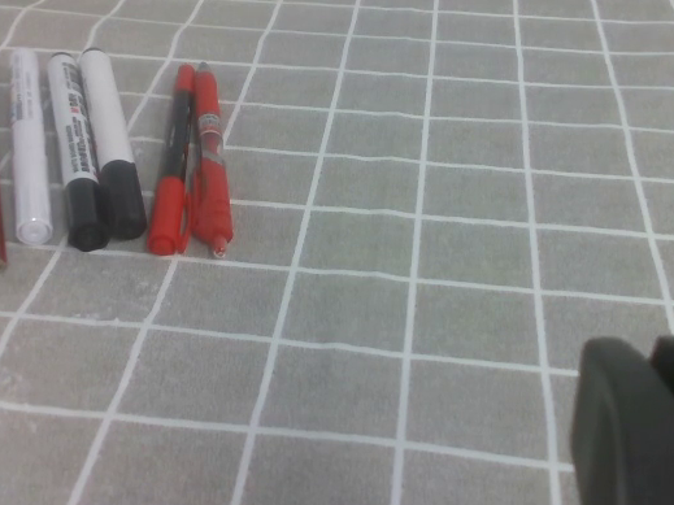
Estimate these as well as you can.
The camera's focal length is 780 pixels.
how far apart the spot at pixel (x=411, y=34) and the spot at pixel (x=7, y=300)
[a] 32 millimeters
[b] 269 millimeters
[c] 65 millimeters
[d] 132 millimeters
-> [b] 269 millimeters
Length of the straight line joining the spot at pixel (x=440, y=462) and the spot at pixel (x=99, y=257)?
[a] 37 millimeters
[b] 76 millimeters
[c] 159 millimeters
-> [c] 159 millimeters
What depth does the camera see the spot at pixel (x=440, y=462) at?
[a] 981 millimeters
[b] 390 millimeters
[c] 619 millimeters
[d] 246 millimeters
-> [d] 246 millimeters
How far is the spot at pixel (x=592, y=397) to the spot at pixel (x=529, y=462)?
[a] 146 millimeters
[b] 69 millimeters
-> [a] 146 millimeters
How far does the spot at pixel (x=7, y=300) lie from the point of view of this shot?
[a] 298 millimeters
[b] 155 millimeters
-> [a] 298 millimeters
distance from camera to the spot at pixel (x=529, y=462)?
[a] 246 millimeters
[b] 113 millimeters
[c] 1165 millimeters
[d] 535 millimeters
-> [a] 246 millimeters
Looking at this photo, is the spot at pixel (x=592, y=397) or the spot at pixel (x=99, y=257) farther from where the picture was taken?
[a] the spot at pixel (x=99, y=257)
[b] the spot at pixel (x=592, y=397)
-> [a] the spot at pixel (x=99, y=257)
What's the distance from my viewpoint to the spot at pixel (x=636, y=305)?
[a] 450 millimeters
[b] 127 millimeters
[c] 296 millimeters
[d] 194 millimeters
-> [c] 296 millimeters
